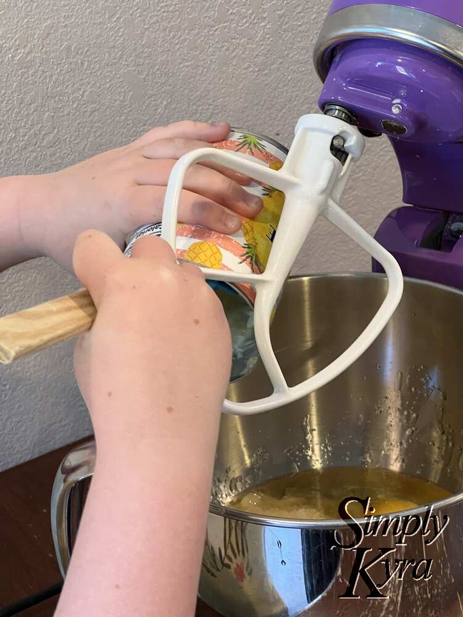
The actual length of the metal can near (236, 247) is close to 5 inches.
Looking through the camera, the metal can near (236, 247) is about 20 inches away.
